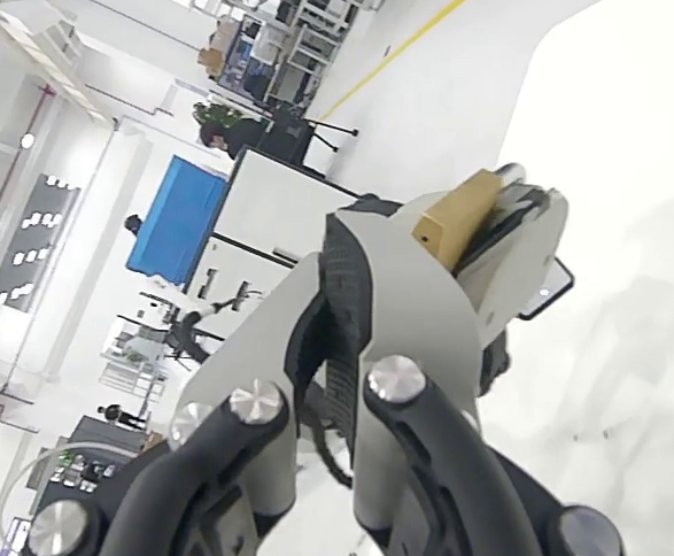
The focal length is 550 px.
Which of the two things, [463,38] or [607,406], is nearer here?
[607,406]

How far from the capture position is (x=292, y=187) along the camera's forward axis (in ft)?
5.625

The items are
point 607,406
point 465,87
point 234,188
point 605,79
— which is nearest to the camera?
point 607,406

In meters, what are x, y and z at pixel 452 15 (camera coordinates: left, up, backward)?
(-0.713, 1.543, -3.196)

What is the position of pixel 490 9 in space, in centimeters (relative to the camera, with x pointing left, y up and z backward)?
(-79.0, 133.2, -270.3)

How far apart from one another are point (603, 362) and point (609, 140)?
0.546ft

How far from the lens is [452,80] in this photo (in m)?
2.842

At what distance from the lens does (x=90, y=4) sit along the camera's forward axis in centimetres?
437.9

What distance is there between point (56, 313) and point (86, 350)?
1.800 ft

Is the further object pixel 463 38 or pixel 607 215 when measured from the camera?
pixel 463 38

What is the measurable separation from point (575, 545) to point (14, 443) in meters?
6.838

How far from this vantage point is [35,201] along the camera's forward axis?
19.576ft

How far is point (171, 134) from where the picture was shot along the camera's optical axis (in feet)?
20.296

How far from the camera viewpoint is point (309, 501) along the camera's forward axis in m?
2.383

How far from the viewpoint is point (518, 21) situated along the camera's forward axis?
236.3 centimetres

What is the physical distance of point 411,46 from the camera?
12.424 ft

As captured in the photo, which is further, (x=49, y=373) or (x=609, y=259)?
(x=49, y=373)

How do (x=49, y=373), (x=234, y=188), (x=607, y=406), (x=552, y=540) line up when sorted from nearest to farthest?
(x=552, y=540)
(x=607, y=406)
(x=234, y=188)
(x=49, y=373)

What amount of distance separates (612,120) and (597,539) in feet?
1.327

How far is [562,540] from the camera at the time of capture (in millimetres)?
76

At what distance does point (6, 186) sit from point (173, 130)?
199.2cm

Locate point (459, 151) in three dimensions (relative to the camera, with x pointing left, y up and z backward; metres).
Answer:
(-0.572, 0.565, -2.464)

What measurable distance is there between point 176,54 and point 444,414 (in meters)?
5.149
